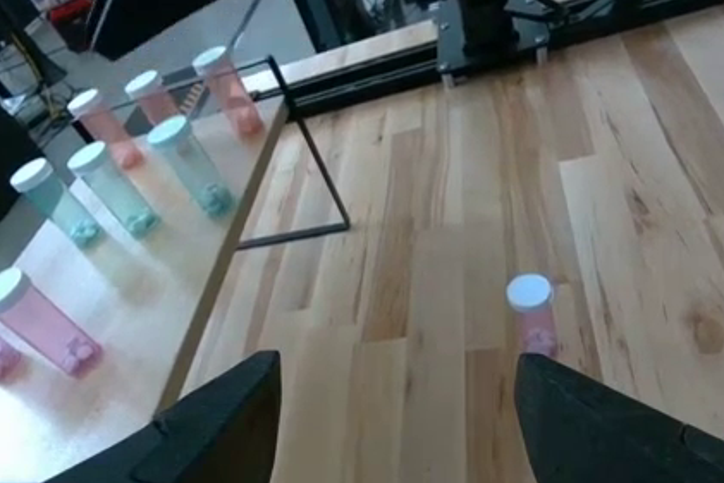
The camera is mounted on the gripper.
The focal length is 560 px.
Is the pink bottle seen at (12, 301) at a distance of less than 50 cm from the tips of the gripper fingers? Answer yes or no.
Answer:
yes
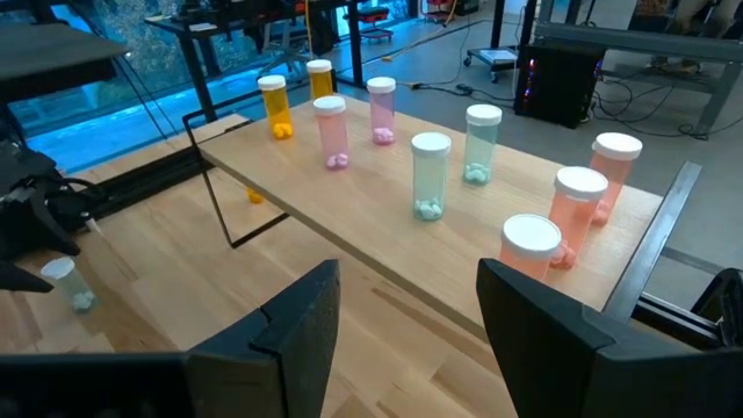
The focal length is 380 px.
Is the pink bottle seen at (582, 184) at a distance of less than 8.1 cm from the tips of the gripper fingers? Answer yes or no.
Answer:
no
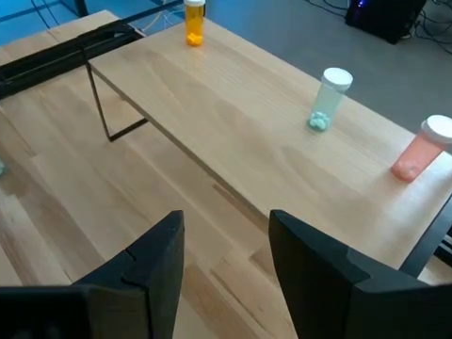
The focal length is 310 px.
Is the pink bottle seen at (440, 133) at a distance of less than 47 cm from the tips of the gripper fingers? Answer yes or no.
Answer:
yes
